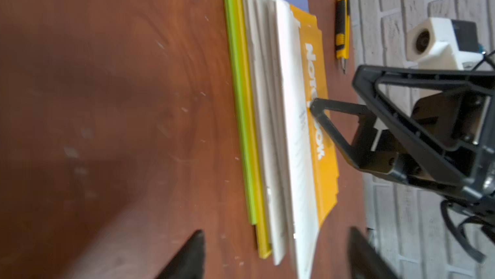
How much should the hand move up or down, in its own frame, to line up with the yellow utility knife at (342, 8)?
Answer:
6.3 cm up
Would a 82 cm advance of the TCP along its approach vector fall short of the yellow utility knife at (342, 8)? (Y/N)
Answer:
N
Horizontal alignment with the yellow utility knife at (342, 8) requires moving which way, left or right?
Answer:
Right
